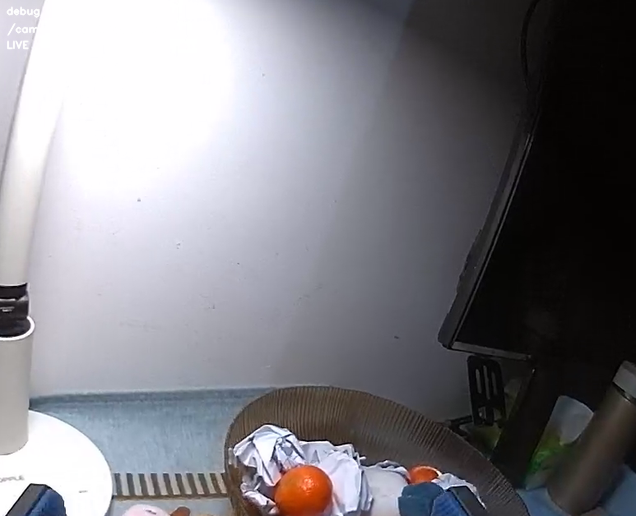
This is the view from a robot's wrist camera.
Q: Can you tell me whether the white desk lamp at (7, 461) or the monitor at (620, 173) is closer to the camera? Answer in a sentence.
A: In the comparison between the white desk lamp at (7, 461) and the monitor at (620, 173), the closer to the camera is the white desk lamp.
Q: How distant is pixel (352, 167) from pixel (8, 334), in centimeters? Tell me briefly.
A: Pixel (8, 334) and pixel (352, 167) sit about 31.6cm from each other.
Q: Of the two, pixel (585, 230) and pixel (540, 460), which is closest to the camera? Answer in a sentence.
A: Between pixel (540, 460) and pixel (585, 230), the nearer to the camera turns out to be pixel (585, 230).
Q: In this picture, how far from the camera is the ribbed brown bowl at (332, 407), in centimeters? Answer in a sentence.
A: The range from the camera to the ribbed brown bowl at (332, 407) is 46.8cm.
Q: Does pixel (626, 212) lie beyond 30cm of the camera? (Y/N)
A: Y
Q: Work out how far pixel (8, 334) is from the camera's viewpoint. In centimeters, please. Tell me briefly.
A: The camera's distance to pixel (8, 334) comes out to 28.6cm.
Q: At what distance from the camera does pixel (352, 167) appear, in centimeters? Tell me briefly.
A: Pixel (352, 167) lies at roughly 45.5cm from the camera.
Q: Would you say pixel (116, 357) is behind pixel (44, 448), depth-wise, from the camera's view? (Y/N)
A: Y
